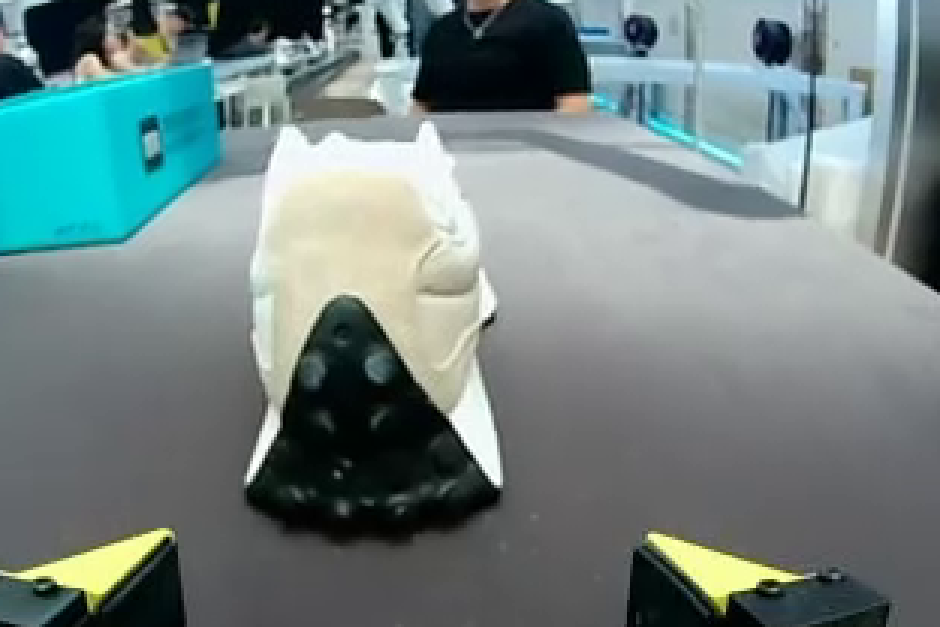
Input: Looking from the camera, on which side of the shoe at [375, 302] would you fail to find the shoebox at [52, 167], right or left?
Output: right
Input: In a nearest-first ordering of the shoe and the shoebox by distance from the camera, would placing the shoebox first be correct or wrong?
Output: wrong
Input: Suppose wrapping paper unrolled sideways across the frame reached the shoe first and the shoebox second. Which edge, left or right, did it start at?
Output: right
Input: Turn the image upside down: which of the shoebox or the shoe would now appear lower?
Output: the shoebox
